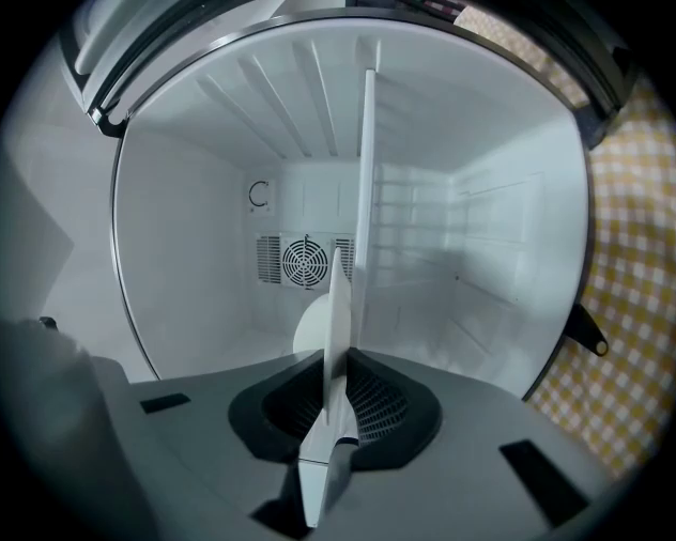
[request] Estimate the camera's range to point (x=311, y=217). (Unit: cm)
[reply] 25.0
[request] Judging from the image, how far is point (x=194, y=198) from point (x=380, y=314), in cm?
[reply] 34.0
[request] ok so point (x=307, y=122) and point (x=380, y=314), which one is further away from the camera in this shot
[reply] point (x=380, y=314)
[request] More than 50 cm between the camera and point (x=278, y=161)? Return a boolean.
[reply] False
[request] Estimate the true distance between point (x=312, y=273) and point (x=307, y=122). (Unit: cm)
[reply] 20.8
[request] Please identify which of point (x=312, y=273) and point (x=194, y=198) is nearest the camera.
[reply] point (x=194, y=198)
